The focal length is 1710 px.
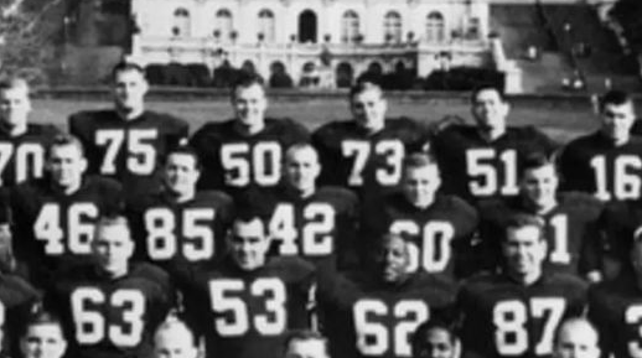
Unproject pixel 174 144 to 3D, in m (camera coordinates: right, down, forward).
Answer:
(-0.97, -0.23, 11.28)

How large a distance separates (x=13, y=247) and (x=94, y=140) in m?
0.96

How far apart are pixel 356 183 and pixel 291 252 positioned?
1.18 m

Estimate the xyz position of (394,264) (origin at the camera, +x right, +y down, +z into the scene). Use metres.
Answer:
(0.39, 0.45, 8.94)

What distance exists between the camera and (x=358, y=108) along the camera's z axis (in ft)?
36.6

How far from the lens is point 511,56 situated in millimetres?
69236

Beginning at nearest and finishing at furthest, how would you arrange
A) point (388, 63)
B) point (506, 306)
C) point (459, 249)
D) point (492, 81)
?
point (506, 306), point (459, 249), point (492, 81), point (388, 63)

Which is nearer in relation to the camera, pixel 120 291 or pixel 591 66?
pixel 120 291

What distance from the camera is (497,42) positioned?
6769cm

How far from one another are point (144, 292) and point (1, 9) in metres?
23.0

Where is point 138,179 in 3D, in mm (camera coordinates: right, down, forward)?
(-1189, 0, 11154)

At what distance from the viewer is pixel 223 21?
7579cm

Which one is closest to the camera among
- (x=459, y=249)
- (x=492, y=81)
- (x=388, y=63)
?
(x=459, y=249)

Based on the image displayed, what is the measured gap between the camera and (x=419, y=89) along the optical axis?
53.3 meters

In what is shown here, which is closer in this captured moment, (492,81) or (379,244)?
(379,244)

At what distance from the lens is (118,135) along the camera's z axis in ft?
36.8

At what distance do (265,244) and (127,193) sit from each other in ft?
5.48

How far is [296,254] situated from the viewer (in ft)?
33.3

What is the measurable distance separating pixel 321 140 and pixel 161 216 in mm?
1763

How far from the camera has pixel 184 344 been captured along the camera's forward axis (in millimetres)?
7838

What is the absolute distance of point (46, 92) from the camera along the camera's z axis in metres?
46.2

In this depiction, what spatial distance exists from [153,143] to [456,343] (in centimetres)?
335

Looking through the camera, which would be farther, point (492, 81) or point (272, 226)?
point (492, 81)
